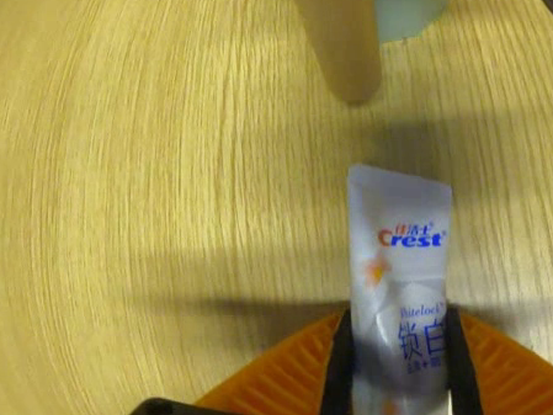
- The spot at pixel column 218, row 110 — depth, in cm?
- Around 20.2 cm.
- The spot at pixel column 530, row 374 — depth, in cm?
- Around 8.4 cm.
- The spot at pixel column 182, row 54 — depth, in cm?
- Around 21.8 cm.
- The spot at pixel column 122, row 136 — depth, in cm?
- Around 22.2 cm.
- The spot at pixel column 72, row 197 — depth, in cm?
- Around 22.5 cm.
